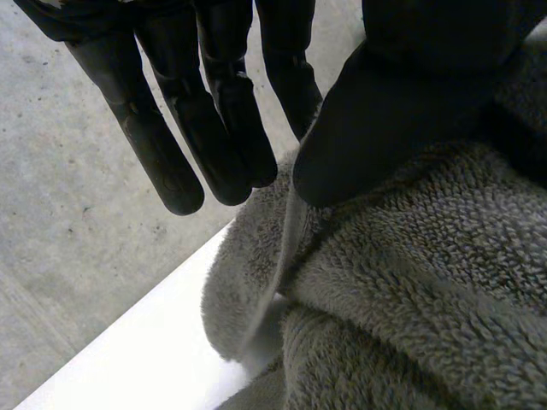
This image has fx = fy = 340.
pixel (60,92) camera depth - 52.9 cm
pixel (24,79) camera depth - 50.0 cm
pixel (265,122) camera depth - 81.7 cm
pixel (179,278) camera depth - 53.2 cm
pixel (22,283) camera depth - 45.4 cm
